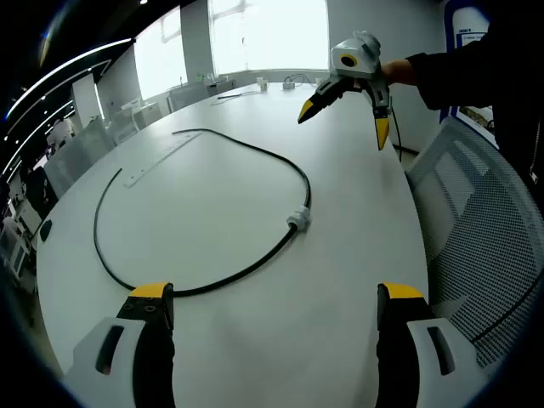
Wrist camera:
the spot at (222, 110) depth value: 80.6cm
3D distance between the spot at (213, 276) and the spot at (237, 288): 3.4cm
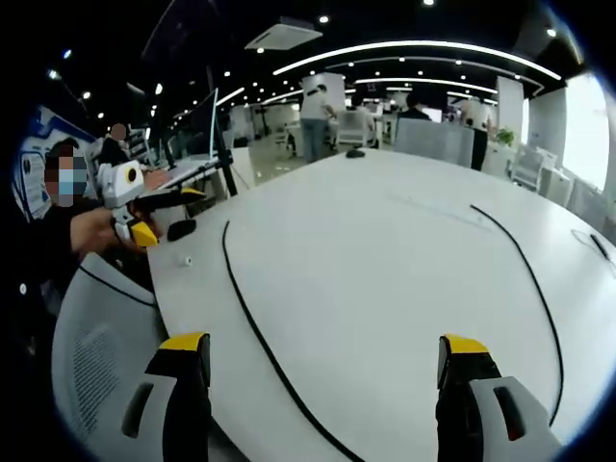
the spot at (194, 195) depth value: 28.6cm
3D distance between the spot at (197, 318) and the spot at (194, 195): 19.5cm
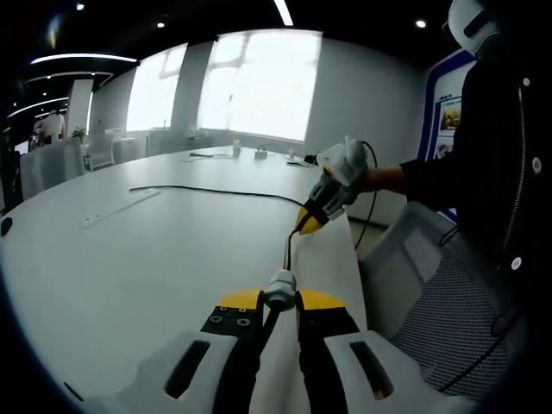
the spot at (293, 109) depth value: 223.5cm
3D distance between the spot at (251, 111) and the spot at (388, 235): 264.3cm
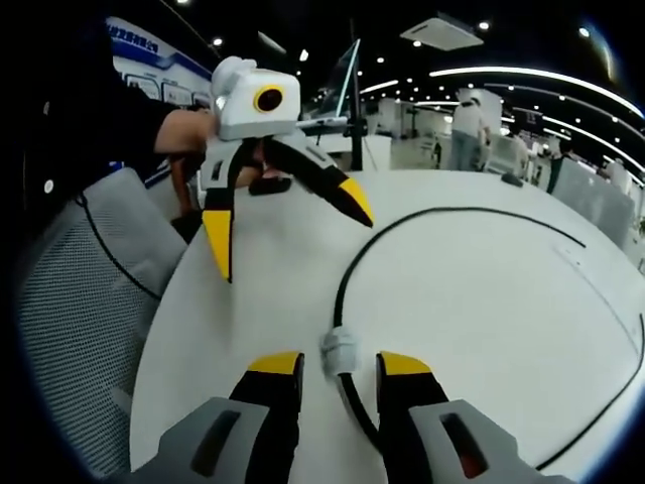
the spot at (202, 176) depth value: 14.5cm
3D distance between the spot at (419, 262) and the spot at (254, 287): 17.4cm
